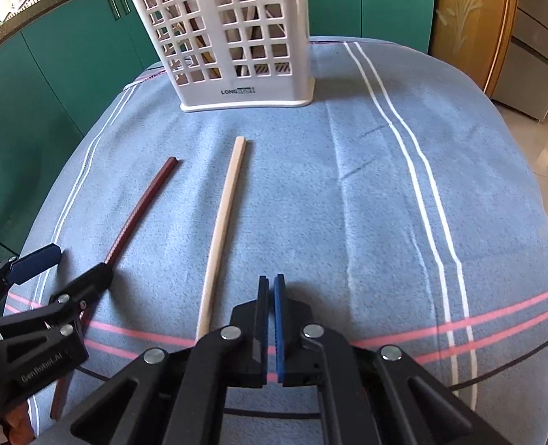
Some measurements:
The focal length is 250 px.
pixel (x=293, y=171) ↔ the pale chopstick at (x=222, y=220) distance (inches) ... 2.4
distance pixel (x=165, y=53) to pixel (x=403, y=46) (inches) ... 11.5
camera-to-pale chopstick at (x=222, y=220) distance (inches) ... 6.1
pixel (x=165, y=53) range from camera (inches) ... 6.8
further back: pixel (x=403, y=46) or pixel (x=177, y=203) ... pixel (x=403, y=46)
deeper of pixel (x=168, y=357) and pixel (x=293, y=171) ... pixel (x=293, y=171)
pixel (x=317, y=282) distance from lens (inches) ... 5.1
